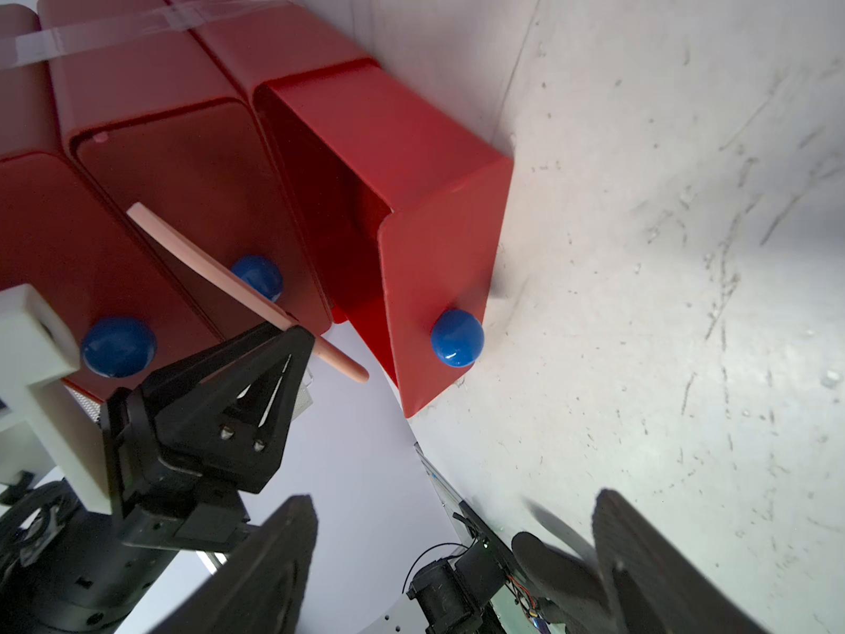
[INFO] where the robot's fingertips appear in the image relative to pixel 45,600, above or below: above
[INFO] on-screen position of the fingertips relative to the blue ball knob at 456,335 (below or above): below
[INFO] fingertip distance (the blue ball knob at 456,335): 104 mm
